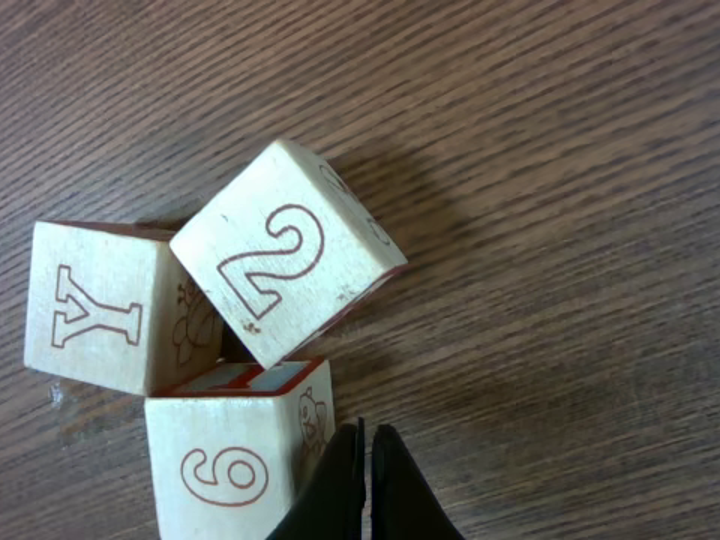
Compute the depth of point (179, 372) in camera coordinates. Round it. Say it as you would aloud.
=> ten centimetres
Tell me how far into the scene point (450, 294) sits, measured from the camera. Round it. Say it as you would aloud.
=> eleven centimetres
Depth of point (362, 209) from the viewer? Round it. Say it as you would aloud.
=> ten centimetres
Work out how far point (207, 309) is from the camera's viewpoint. Round it. Say it as you would aloud.
=> eleven centimetres
From this vantage point, how far off is point (498, 291)? Round it. Say it as you would aloud.
=> eleven centimetres
Let me check the distance from point (207, 309) to point (434, 119). Round it. Say it as you would aloud.
=> seven centimetres
